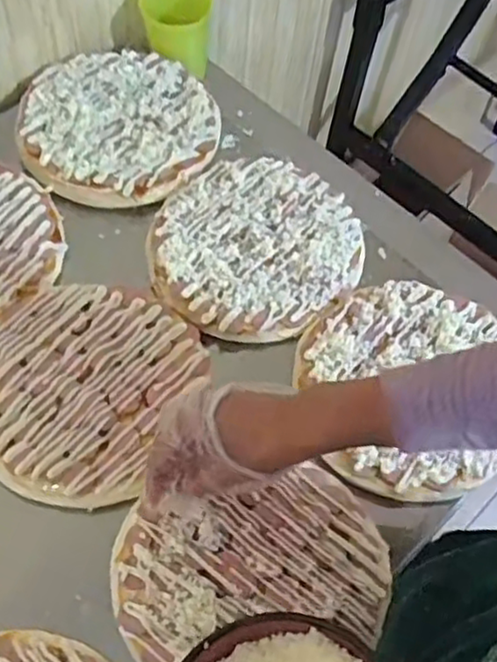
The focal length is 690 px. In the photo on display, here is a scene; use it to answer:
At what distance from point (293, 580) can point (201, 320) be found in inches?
9.56

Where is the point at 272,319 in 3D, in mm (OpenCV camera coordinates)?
(22, -9, 629)

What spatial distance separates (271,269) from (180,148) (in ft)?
0.54

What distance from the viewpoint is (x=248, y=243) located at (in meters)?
0.66

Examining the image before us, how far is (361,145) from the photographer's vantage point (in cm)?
124.8

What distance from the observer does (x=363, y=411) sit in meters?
0.42

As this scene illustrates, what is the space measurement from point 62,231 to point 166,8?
27.8cm

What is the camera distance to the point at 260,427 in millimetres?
419

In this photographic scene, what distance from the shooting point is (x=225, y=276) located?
644 millimetres

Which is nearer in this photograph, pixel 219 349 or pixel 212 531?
pixel 212 531

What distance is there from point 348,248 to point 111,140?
0.26 meters

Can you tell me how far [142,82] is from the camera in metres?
0.76

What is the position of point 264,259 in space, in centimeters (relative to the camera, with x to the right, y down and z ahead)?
(1.5, -6.3, 64.6)

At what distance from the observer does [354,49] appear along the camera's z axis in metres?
1.20

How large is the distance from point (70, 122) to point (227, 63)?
34.9 centimetres

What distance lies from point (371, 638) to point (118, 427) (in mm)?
256

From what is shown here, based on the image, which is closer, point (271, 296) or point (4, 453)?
point (4, 453)

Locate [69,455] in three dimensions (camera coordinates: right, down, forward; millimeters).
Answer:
(-141, 98, 537)

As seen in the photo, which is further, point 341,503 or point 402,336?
point 402,336

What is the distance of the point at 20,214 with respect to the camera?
2.176 feet

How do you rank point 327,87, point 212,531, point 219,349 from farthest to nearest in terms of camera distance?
point 327,87 > point 219,349 > point 212,531

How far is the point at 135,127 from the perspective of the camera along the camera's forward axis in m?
0.72

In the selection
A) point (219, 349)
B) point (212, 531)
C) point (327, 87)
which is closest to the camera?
point (212, 531)
